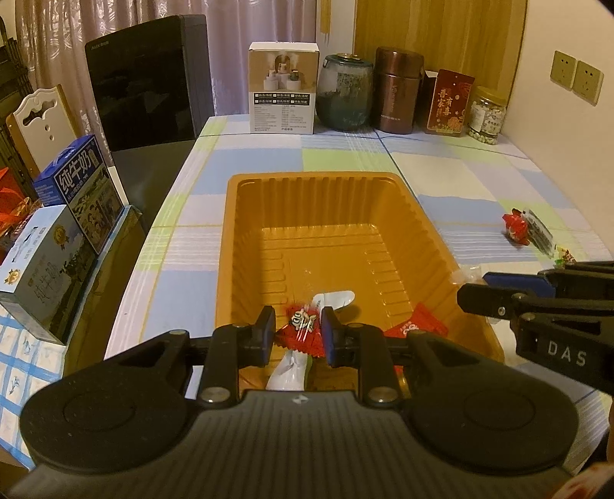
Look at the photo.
Query: Is it the red wrapped candy at <301, 326> or the black panel at <146, 81> that's farther from the camera?
Result: The black panel
Query: What's the depth to the white box at <283, 87>, in meters?
Result: 0.492 m
Query: From this vantage point, how far off is the white packet at <330, 298>, in meters?
Result: 0.255 m
Query: how far apart the brown canister at <399, 89> and the red wrapped candy at <301, 326>
(in meters)
Result: 0.577 m
